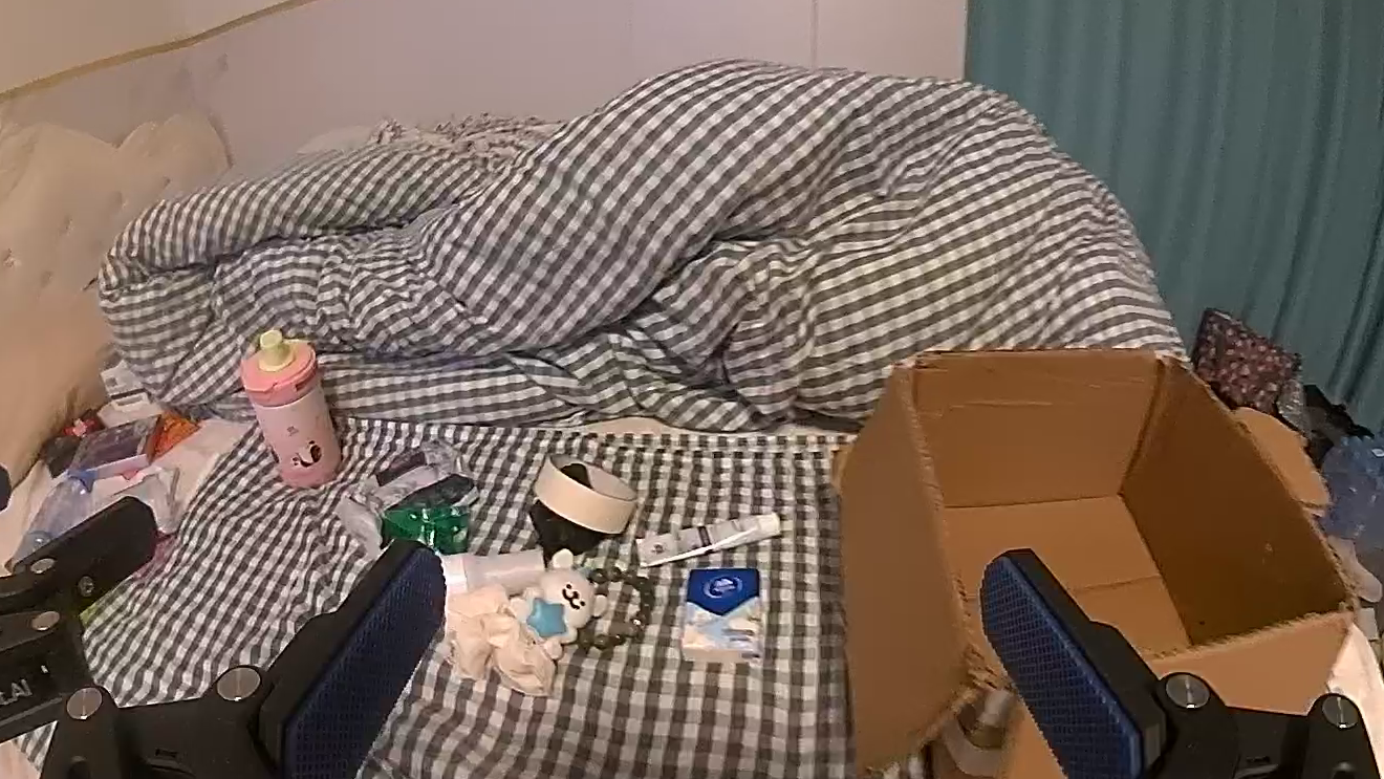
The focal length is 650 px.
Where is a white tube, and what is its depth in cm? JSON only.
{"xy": [661, 548], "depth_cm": 50.4}
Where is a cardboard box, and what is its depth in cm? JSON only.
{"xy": [1109, 463], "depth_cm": 48.0}
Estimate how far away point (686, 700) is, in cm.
38.0
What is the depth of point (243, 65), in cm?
129.4
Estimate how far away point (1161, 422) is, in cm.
43.6
